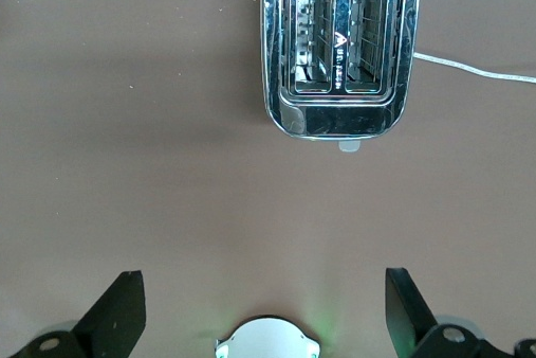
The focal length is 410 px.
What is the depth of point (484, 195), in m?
0.664
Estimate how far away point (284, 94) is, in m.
0.421
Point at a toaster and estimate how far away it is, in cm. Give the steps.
Location: (340, 10)
Edge pixels: (262, 14), (418, 7)
Size in pixels = sqrt((418 - 262)^2 + (14 - 7)^2) = 156 px
Actual size: about 15.4 cm
Depth = focal length * actual size / size in pixels = 410 * 15.4 / 156 = 40.5 cm
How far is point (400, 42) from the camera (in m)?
0.411
